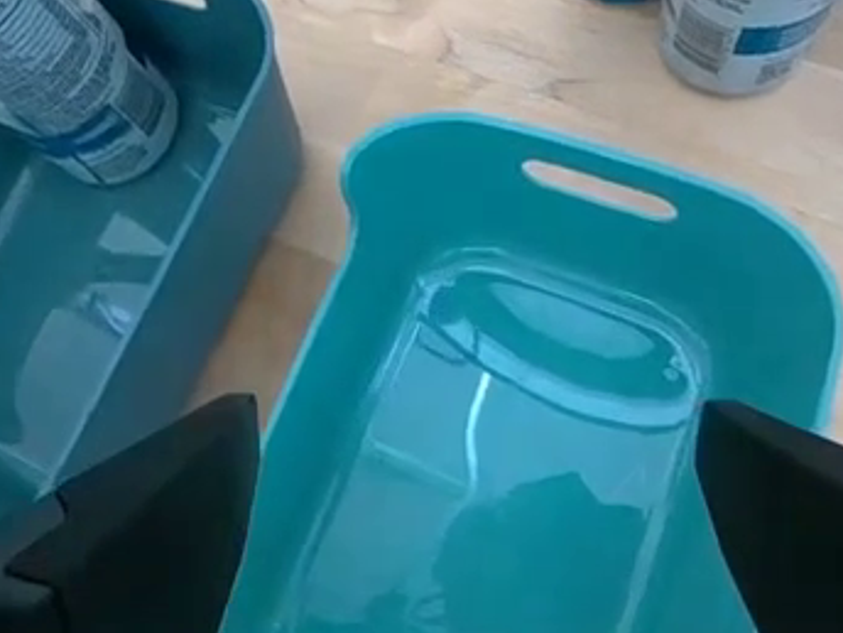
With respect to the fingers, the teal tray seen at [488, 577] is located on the right.
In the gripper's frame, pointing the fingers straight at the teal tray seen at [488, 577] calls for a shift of 2 cm to the right and 13 cm down.
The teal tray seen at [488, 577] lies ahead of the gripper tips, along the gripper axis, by 12 cm.
